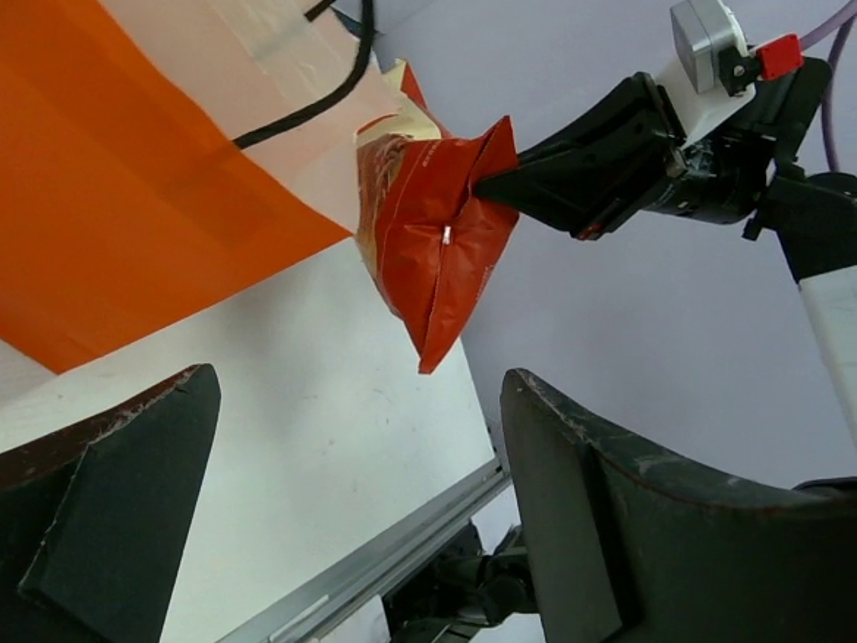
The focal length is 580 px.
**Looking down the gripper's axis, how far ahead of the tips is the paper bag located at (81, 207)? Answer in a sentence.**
To be level with the paper bag located at (81, 207), the gripper must still advance 10.8 centimeters.

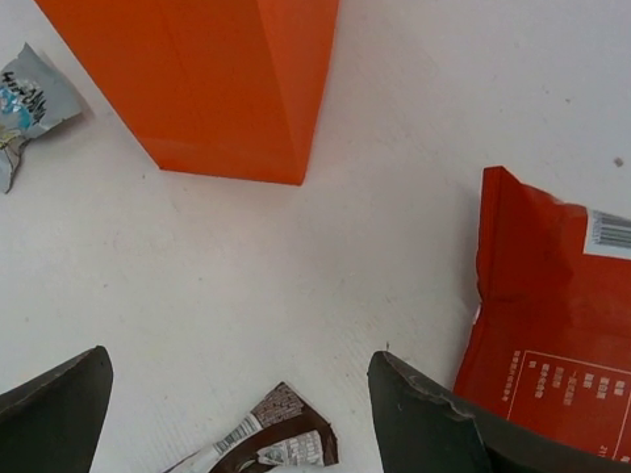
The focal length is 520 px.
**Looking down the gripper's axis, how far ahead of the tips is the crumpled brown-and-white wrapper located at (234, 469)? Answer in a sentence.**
To be level with the crumpled brown-and-white wrapper located at (234, 469), the gripper must still advance 3.4 centimeters.

